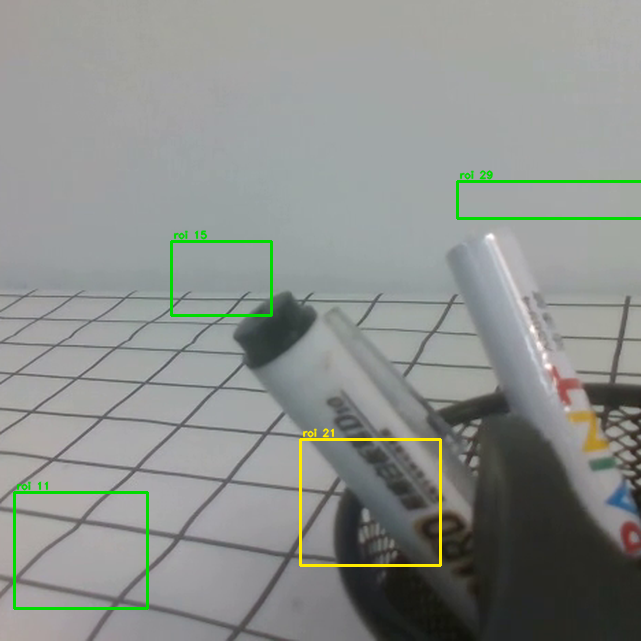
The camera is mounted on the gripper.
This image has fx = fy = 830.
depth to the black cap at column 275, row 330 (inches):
6
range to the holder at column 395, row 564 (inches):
6
